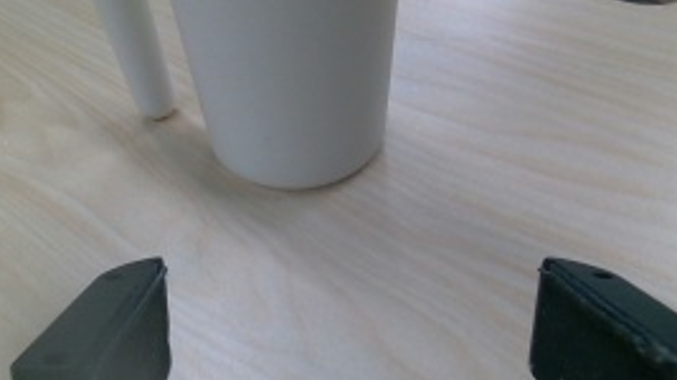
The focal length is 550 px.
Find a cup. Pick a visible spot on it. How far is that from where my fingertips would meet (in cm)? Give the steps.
Where the fingertips would meet: pixel (347, 290), depth ~ 11.2 cm
Cup: pixel (287, 57), depth ~ 16.1 cm
Forward = object depth - fingertip depth = 16.1 - 11.2 = 4.9 cm
Right of the fingertips ~ -1.3 cm
Down from the fingertips ~ -6.5 cm
Distance = sqrt(forward**2 + right**2 + down**2) = sqrt(4.9**2 + (-1.3)**2 + (-6.5)**2) = 8.2 cm
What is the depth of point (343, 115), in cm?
18.3
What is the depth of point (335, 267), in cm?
18.4
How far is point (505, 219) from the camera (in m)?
0.192
